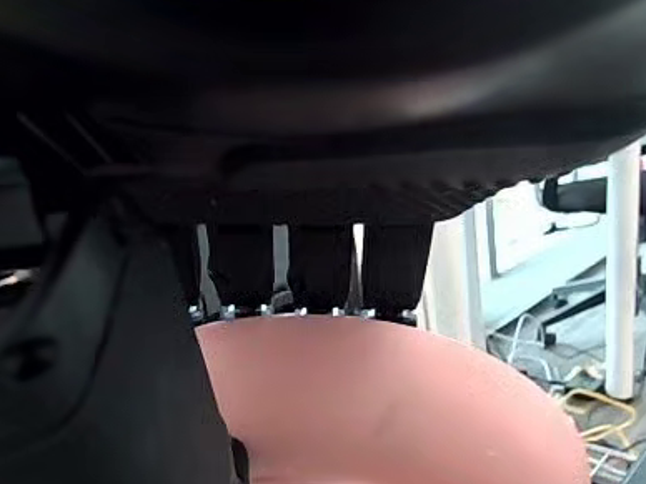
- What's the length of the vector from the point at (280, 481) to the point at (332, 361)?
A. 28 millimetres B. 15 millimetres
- A.
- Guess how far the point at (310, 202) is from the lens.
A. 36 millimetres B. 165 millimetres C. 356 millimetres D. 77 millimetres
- D.
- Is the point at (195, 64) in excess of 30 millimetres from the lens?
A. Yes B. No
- A.
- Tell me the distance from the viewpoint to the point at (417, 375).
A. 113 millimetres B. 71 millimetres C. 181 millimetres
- A.
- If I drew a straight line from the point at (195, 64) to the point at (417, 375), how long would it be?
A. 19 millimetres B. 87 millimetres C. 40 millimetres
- B.
